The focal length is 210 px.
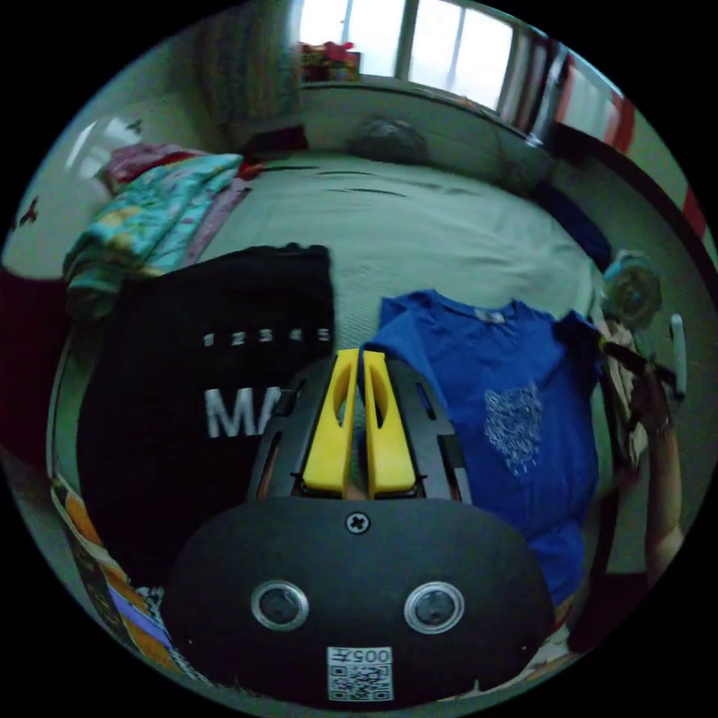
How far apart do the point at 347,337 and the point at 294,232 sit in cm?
32.3

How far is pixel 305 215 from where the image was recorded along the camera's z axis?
454 mm

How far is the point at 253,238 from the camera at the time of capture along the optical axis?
0.404m

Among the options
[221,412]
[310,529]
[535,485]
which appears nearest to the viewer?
[310,529]

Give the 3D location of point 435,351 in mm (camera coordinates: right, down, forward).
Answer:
(108, -20, 300)

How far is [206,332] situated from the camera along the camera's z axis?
0.169 metres

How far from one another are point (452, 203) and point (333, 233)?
1.720 feet

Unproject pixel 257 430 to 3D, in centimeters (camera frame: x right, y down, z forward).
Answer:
(-9.4, 5.9, 17.1)

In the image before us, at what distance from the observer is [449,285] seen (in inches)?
14.45

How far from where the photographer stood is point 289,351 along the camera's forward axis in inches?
7.59

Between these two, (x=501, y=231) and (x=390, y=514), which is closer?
(x=390, y=514)

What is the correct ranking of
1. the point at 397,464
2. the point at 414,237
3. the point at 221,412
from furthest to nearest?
the point at 414,237, the point at 221,412, the point at 397,464

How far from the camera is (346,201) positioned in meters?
0.496

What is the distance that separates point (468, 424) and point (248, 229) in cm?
63.3

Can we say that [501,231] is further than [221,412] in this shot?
Yes

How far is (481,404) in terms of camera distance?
0.273 m

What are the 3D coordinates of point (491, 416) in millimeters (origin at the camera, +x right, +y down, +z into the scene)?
(187, 75, 268)

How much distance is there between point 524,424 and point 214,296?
453 mm

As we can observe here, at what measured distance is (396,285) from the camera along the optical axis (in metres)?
0.350

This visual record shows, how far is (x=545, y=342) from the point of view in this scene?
0.328 meters

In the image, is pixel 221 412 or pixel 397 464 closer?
pixel 397 464

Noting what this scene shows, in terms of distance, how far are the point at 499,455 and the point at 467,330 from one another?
20.4cm

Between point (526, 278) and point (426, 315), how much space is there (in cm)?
36.9
